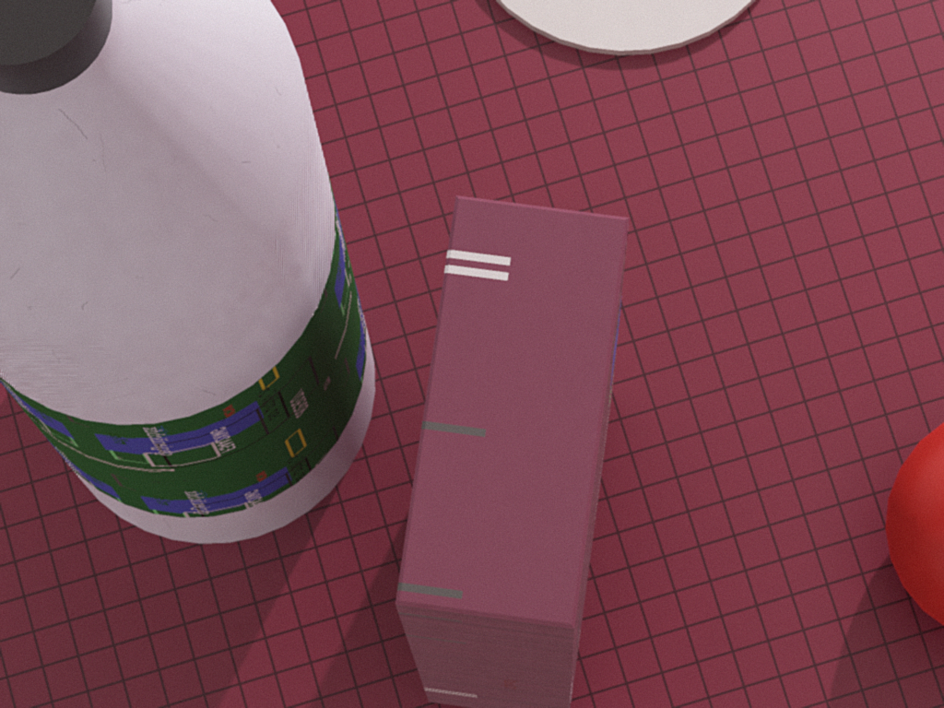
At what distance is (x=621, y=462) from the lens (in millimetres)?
797

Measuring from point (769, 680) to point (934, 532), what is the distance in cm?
6.9

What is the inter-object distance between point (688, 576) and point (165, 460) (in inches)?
6.69

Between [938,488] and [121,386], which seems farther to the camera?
[938,488]

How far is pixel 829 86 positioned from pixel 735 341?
0.077 m

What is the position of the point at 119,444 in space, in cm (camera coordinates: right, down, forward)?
(-7.9, 2.0, 66.7)

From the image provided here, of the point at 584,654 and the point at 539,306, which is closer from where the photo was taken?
the point at 539,306

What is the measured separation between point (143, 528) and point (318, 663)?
0.194ft

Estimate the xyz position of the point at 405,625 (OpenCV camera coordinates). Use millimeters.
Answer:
(-14, 59, 641)

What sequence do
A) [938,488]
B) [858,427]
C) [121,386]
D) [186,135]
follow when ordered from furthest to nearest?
[858,427], [938,488], [121,386], [186,135]

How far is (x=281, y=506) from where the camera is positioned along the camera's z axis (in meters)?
0.771

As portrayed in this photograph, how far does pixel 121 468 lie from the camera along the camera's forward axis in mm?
697

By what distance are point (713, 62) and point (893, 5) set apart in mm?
53

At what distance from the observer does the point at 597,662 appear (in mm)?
784

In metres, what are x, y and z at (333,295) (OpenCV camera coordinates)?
(-0.031, -0.013, 0.665)

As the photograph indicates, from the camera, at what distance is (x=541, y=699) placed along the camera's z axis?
740 mm

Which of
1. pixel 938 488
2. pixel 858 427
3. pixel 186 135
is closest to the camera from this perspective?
pixel 186 135

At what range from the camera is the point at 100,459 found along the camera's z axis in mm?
694

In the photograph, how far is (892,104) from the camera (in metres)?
0.818

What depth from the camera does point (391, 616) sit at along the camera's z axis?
78.9 cm

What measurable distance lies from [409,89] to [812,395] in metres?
0.140

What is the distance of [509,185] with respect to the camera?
2.674ft

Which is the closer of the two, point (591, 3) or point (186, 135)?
point (186, 135)
